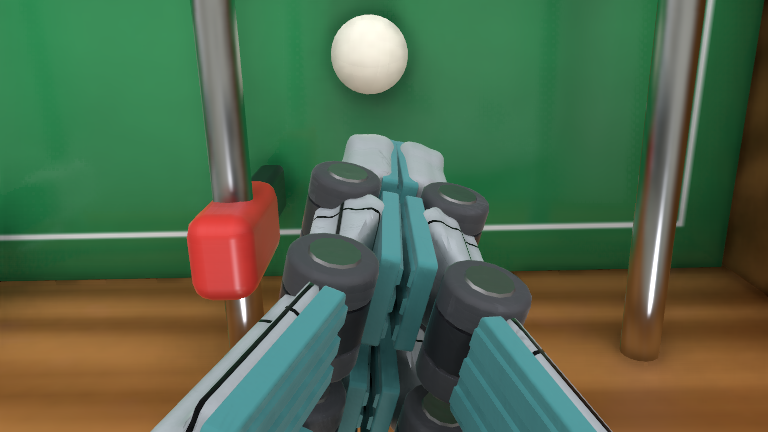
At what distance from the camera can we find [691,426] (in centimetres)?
18.5

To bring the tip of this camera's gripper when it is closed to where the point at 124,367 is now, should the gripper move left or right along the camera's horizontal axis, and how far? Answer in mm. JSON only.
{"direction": "left", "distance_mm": 97}

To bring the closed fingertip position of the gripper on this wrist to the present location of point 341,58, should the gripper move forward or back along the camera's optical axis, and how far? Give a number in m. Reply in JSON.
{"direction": "forward", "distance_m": 0.095}

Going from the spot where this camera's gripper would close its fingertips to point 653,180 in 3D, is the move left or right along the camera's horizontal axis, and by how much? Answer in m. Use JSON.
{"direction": "right", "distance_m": 0.093}

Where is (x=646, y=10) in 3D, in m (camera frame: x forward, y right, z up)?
(0.266, 0.118, 0.092)

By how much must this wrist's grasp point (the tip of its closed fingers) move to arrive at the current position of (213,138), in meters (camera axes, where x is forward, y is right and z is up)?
(0.048, -0.055, 0.034)

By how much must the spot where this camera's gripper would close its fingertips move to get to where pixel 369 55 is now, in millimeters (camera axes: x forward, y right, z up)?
(90, -4, 73)

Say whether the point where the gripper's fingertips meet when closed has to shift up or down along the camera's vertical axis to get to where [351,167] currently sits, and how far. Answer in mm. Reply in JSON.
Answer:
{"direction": "up", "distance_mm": 19}

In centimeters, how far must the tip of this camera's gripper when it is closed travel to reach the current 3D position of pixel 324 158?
14.5

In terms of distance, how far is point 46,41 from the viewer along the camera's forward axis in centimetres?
27.0

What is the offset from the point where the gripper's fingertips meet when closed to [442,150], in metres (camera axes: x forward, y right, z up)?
(0.136, 0.030, 0.040)

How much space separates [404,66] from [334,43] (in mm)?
31

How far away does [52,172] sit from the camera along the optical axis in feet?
0.948

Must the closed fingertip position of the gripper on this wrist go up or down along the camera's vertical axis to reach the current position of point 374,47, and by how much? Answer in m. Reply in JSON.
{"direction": "up", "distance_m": 0.077}

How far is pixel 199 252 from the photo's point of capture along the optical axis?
7.41 inches

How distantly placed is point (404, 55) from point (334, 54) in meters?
0.029

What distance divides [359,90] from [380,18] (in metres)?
0.031

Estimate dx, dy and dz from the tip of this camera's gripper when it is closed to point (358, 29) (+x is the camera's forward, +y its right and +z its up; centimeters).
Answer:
(9.2, -0.9, 8.4)

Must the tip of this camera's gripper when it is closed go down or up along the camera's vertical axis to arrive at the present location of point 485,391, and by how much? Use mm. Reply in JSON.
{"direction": "down", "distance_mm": 17}

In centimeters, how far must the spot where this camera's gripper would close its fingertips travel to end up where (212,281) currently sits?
6.9
